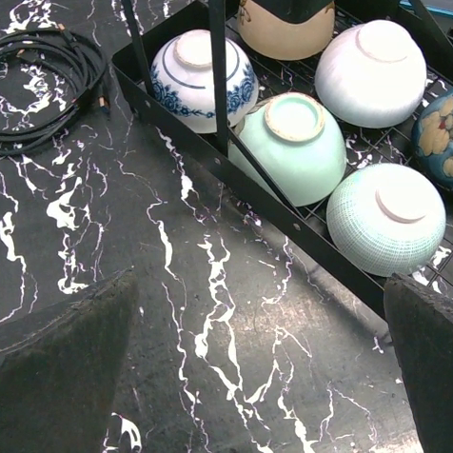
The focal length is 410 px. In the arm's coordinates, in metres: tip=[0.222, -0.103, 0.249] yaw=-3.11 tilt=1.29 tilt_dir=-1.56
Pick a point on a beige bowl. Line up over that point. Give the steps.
Beige bowl: at (285, 41)
Where the gripper would land: (244, 355)
Gap right in the image ≈ 0.036 m
Gap up in the image ≈ 0.325 m
Image right, in the arm's axes = (cos(yaw), sin(yaw)) = (cos(-3.11), sin(-3.11)) = (-1.000, -0.032)
Image up, in the arm's axes = (-sin(yaw), cos(yaw)) = (0.032, -1.000)
Move = gap right * image right + gap up * image up = 0.036 * (-1.000, -0.032) + 0.325 * (0.032, -1.000) = (-0.026, -0.326) m
Target = tip + move = (0.222, -0.103) + (-0.026, -0.326) = (0.196, -0.429) m
Length of the move = sqrt((-0.026)^2 + (-0.326)^2) = 0.327 m
Already lined up (within 0.02 m)? 0.327 >= 0.02, so no
